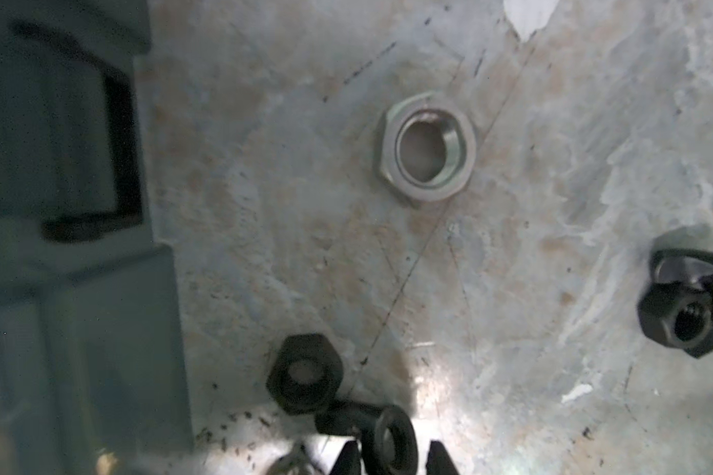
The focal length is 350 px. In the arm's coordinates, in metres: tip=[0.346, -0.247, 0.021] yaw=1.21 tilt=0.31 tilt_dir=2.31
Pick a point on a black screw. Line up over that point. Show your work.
Black screw: pixel (390, 457)
Spot straight below the gripper: (390, 458)
Offset right in the image ≈ 0.000 m
Offset up in the image ≈ -0.003 m
Image right, in the arm's axes = (cos(yaw), sin(yaw)) = (cos(1.21), sin(1.21)) = (0.353, 0.936)
Image up, in the arm's axes = (-sin(yaw), cos(yaw)) = (-0.936, 0.353)
Move = offset right × image right + offset up × image up = 0.000 × (0.353, 0.936) + (-0.003) × (-0.936, 0.353) = (0.003, -0.001) m
Target = tip + move = (0.346, -0.247) + (0.003, -0.001) = (0.349, -0.248) m
Length of the move = √(0.003² + (-0.001)²) = 0.003 m
Lined up before moving (within 0.02 m)? 0.003 < 0.02, so yes
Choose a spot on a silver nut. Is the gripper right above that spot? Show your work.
Silver nut: pixel (422, 149)
Spot straight below the gripper: (390, 458)
Offset right in the image ≈ 0.010 m
Offset up in the image ≈ 0.078 m
Image right, in the arm's axes = (cos(yaw), sin(yaw)) = (cos(1.21), sin(1.21)) = (0.353, 0.936)
Image up, in the arm's axes = (-sin(yaw), cos(yaw)) = (-0.936, 0.353)
Move = offset right × image right + offset up × image up = 0.010 × (0.353, 0.936) + 0.078 × (-0.936, 0.353) = (-0.069, 0.037) m
Target = tip + move = (0.346, -0.247) + (-0.069, 0.037) = (0.277, -0.210) m
Length of the move = √((-0.069)² + 0.037²) = 0.078 m
Lined up (within 0.02 m)? 0.078 ≥ 0.02, so no
